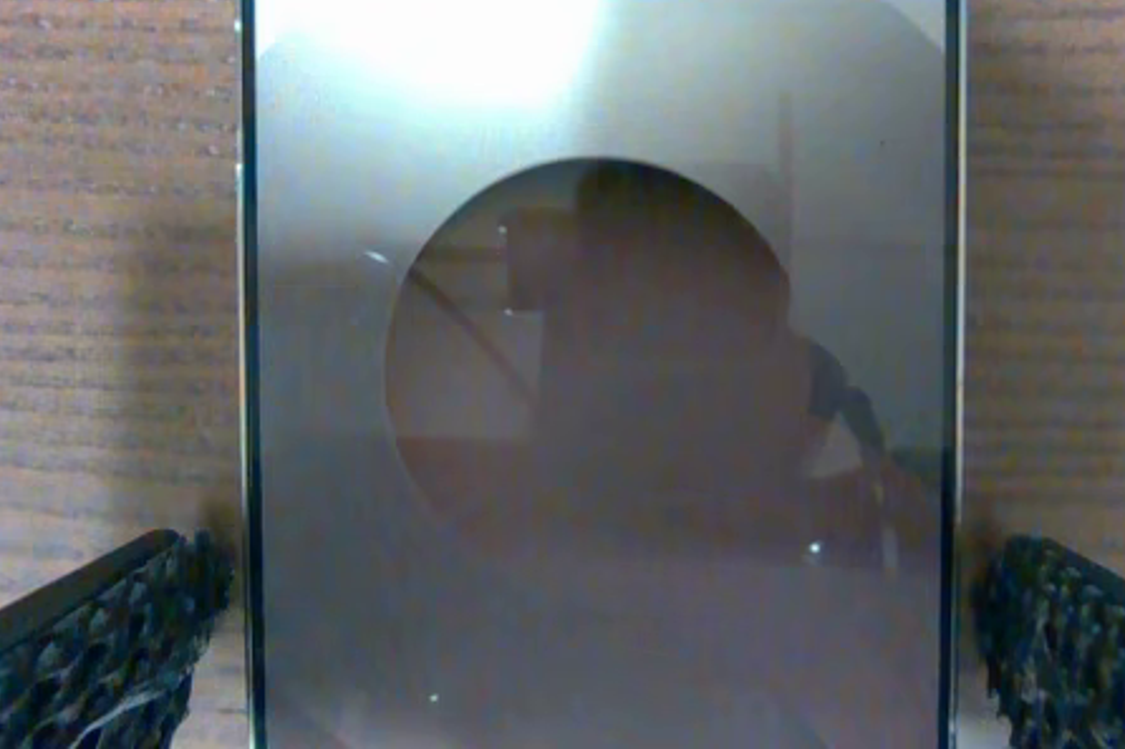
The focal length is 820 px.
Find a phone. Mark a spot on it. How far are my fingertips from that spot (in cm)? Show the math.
Where the fingertips would meet: at (596, 586), depth ≈ 9.5 cm
Phone: at (601, 170), depth ≈ 8.6 cm
Forward = object depth - fingertip depth = 8.6 - 9.5 = -0.9 cm
Right of the fingertips ≈ 0.1 cm
Down from the fingertips ≈ -4.7 cm
Straight-line distance = sqrt(forward^2 + right^2 + down^2) = sqrt((-0.9)^2 + 0.1^2 + (-4.7)^2) = 4.8 cm
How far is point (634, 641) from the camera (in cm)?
8.8
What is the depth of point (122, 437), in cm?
9.7
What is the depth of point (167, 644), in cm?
9.1
